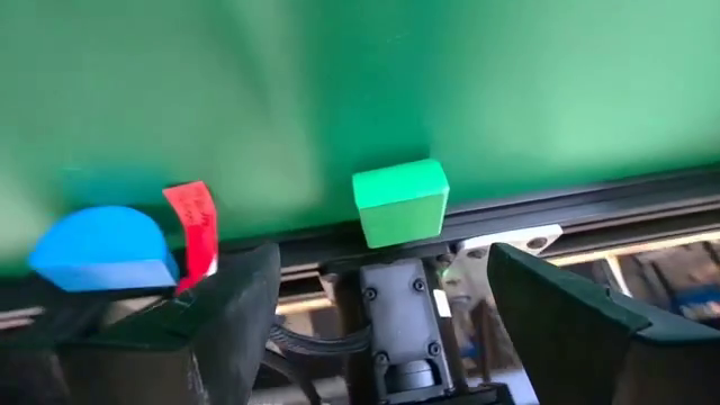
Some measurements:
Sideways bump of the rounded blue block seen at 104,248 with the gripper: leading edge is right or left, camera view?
left

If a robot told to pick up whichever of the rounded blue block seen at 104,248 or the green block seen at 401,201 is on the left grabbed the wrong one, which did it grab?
the green block

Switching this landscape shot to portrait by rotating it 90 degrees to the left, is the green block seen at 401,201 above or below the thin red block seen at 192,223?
above

